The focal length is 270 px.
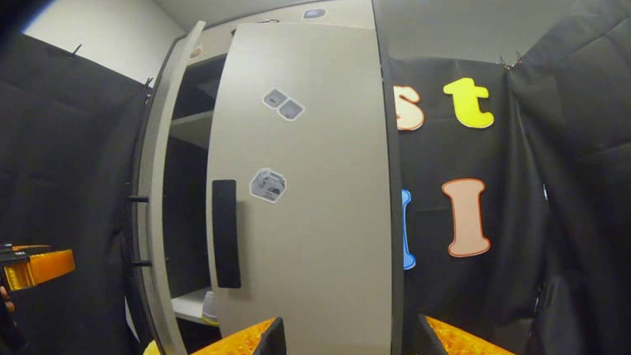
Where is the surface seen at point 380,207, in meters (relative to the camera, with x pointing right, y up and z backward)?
(0.091, -0.048, -0.363)

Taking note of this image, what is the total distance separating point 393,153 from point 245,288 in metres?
0.302

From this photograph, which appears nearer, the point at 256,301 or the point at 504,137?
the point at 256,301

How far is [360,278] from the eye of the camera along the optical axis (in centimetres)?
34.3

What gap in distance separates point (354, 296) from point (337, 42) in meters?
0.472

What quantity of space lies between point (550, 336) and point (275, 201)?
3.593 feet

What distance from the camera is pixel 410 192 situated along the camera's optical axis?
94.9 centimetres

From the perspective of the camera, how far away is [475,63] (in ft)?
3.343

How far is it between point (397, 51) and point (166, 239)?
1.249 metres

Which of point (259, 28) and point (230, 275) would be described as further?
point (259, 28)

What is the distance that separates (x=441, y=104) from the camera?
1009mm

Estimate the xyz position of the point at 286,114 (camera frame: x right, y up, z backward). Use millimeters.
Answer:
(-44, 105, -381)

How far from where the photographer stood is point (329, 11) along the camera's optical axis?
1.549ft

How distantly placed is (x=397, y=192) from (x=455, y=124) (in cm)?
81.1

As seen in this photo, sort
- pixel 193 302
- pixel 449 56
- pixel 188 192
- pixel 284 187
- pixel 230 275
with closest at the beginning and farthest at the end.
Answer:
pixel 230 275 → pixel 284 187 → pixel 193 302 → pixel 188 192 → pixel 449 56

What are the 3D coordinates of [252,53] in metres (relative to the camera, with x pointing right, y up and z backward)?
(-0.112, 0.238, -0.394)

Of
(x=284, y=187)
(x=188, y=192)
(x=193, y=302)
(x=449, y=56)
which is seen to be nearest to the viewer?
(x=284, y=187)

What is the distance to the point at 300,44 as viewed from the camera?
1.341ft

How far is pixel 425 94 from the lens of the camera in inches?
40.66

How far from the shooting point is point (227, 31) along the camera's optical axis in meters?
0.512

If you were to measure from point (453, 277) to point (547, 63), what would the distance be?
1047 millimetres

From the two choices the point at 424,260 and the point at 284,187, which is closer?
the point at 284,187

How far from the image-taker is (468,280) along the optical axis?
2.692ft
